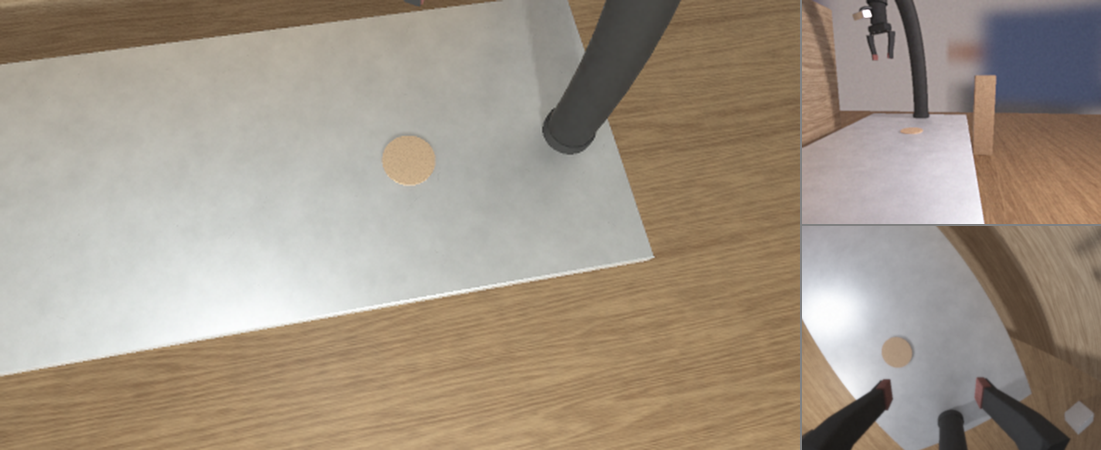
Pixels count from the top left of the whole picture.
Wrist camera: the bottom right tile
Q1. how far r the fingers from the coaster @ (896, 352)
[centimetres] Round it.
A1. approx. 31 centimetres

